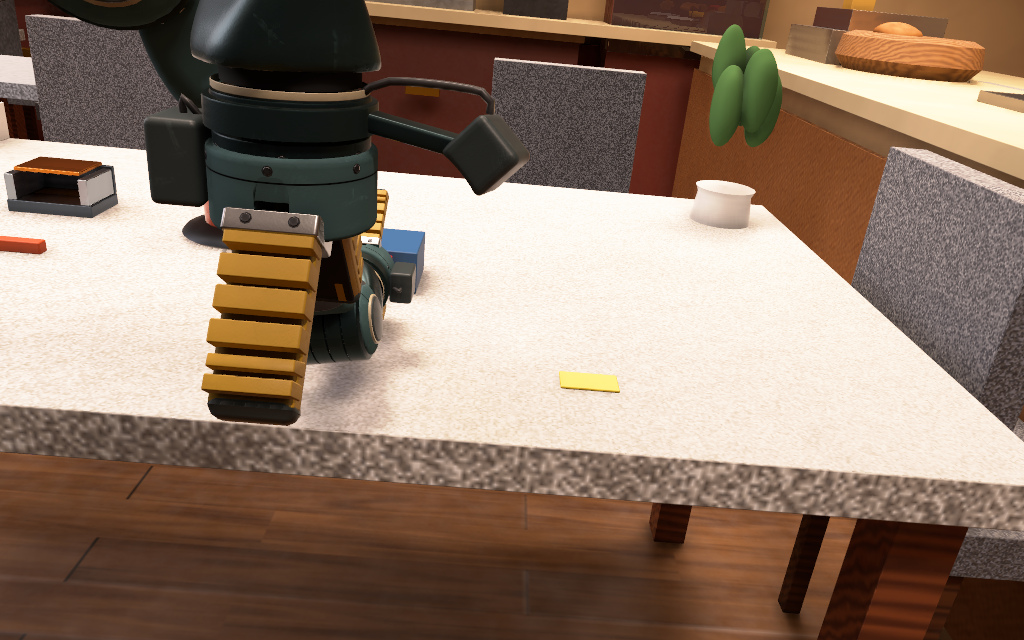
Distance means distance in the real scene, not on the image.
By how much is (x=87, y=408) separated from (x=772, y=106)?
3.688ft

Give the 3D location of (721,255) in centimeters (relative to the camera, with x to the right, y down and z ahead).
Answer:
(33.2, -10.2, 121.4)

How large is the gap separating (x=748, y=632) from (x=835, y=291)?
782 mm

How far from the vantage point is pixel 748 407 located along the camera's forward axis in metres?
0.762

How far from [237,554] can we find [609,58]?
10.992 feet

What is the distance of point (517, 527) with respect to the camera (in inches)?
68.93

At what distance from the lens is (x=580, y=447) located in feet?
2.191

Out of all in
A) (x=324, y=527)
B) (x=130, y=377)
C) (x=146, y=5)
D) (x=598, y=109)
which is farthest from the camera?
(x=598, y=109)

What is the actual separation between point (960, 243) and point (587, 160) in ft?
3.892

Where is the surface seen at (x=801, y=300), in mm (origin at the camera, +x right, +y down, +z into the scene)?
(400, -27, 1057)

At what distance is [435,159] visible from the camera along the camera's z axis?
4.321m

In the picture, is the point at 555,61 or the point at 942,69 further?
the point at 555,61

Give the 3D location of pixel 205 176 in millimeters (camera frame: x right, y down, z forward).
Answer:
(-127, -59, 317)

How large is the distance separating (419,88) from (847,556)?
3.626m

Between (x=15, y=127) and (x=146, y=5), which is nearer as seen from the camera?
(x=146, y=5)

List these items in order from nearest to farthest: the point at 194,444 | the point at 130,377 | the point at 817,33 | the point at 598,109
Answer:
1. the point at 194,444
2. the point at 130,377
3. the point at 598,109
4. the point at 817,33

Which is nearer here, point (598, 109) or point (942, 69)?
point (598, 109)

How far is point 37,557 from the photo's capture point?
153.4cm

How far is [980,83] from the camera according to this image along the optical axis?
9.295ft

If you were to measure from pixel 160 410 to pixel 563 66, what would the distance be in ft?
5.186

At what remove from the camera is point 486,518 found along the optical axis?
177.0cm

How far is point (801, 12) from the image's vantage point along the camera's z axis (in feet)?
14.397

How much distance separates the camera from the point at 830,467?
67.4 cm
